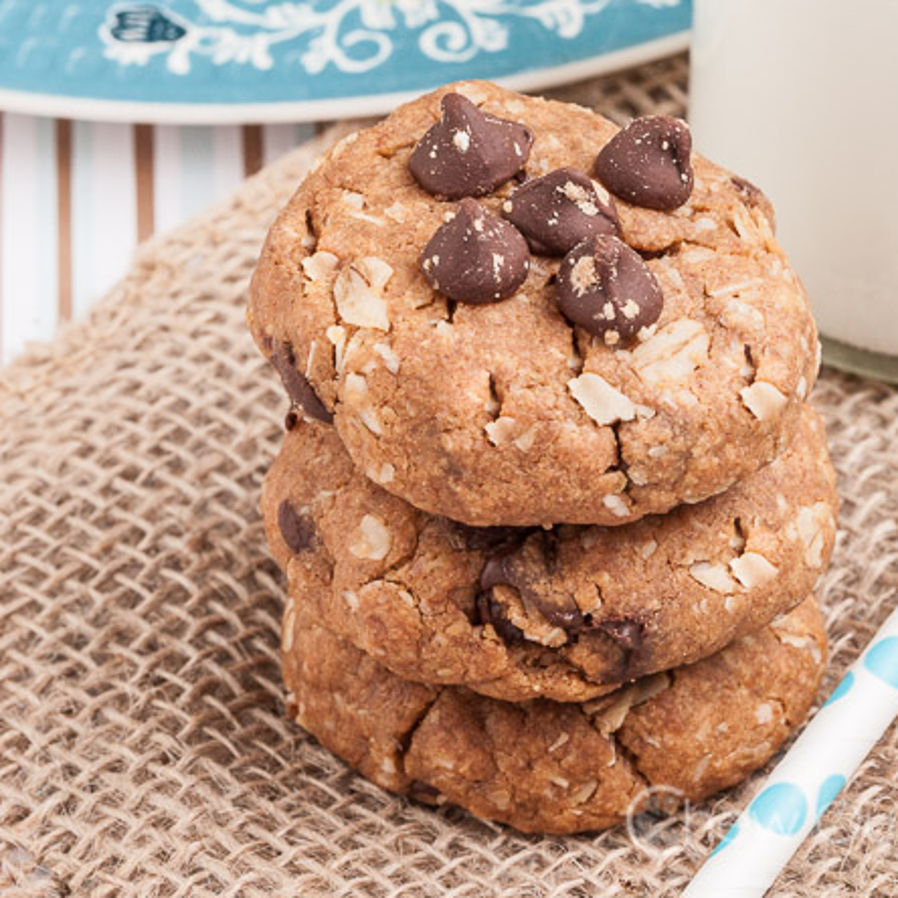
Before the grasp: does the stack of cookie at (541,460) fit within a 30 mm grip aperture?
no
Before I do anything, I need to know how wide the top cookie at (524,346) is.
About 49 mm.
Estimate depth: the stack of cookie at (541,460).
I'd say 239 mm.
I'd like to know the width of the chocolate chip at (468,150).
I'd estimate 11 mm.
